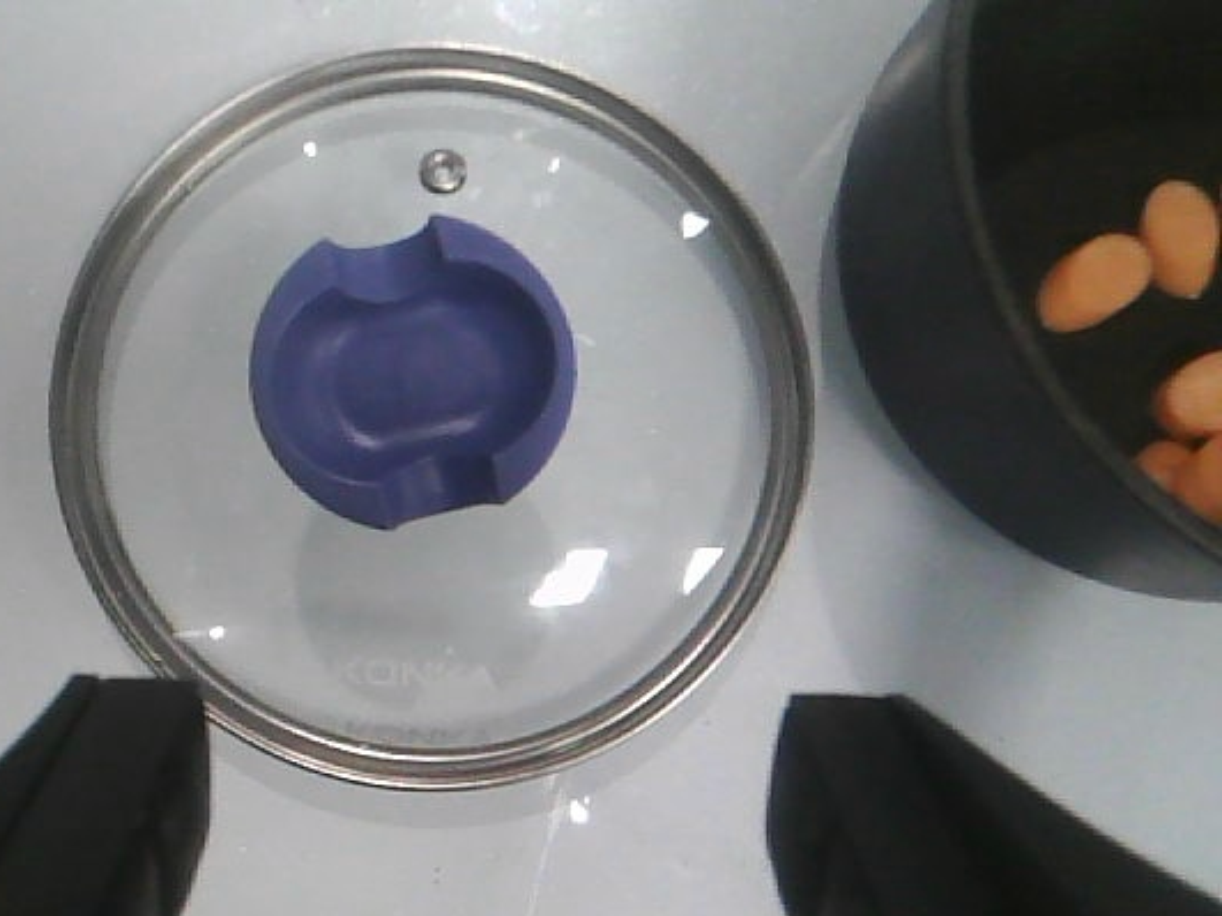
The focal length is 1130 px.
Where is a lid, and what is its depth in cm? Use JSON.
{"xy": [477, 643], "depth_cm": 26.2}
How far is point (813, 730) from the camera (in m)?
0.100
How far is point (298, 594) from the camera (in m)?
0.264
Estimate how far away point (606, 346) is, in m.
0.267
